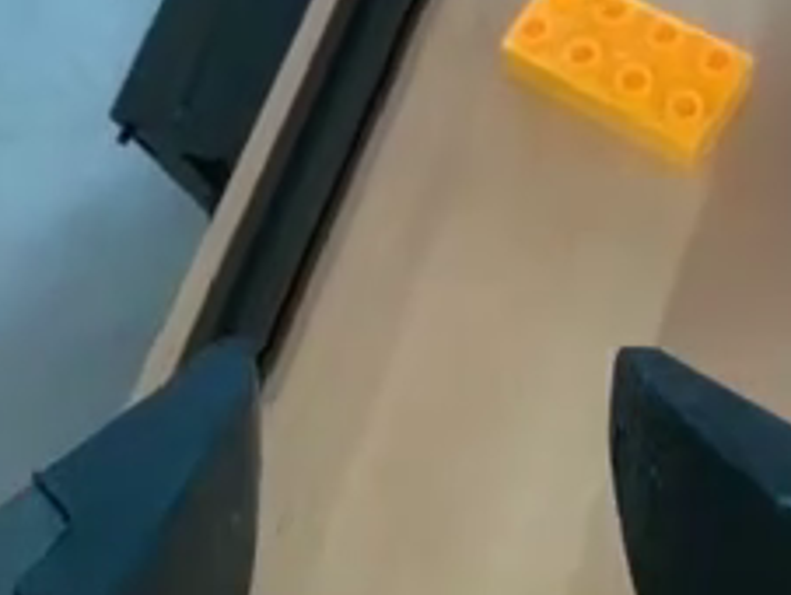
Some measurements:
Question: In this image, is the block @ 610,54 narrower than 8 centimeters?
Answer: Yes

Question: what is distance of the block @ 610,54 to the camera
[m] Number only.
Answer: 0.334

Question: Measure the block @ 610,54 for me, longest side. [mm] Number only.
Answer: 68

